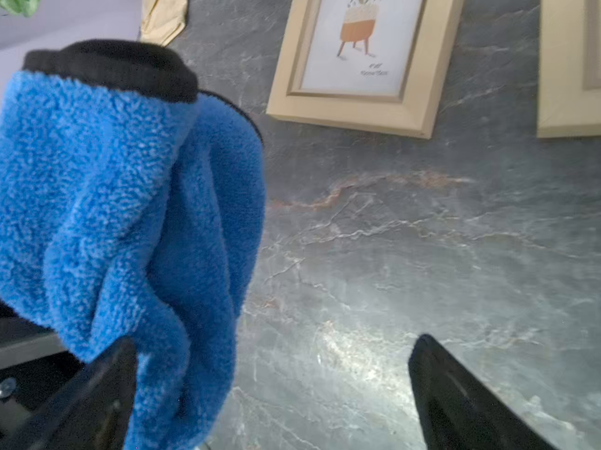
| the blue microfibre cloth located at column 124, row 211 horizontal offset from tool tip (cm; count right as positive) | -4.5 |
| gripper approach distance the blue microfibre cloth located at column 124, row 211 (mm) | 12 |
